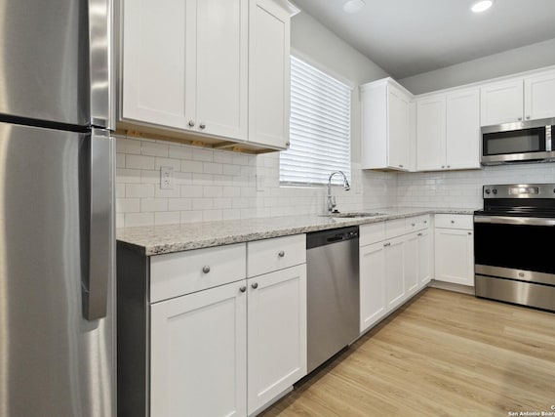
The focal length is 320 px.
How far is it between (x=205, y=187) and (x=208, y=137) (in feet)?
1.26

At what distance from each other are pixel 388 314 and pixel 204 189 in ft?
6.56

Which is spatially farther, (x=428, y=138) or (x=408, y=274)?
(x=428, y=138)

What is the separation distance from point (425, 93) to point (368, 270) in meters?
2.99

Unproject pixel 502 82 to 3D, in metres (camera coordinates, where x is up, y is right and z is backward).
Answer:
(1.35, 2.42, -3.40)

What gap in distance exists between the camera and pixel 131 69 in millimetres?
1386

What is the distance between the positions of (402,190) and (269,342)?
139 inches

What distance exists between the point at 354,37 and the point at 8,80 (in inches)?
128

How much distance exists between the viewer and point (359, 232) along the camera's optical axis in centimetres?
222

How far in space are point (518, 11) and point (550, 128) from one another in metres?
1.13

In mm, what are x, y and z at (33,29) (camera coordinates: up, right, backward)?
(458, -625, -822)

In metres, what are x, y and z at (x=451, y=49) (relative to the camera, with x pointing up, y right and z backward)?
(1.81, 1.97, -3.60)

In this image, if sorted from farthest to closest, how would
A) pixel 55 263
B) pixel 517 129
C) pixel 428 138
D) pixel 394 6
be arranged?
pixel 428 138, pixel 517 129, pixel 394 6, pixel 55 263

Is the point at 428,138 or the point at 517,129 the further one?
the point at 428,138

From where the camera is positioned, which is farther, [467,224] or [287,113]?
[467,224]

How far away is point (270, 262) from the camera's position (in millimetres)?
1556

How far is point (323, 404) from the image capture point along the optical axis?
1.68 metres

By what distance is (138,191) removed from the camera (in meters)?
1.72

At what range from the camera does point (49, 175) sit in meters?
0.86

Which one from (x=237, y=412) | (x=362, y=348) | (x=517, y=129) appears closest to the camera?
(x=237, y=412)

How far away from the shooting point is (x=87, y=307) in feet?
3.03

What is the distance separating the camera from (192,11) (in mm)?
1584

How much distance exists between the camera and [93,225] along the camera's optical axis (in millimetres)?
909
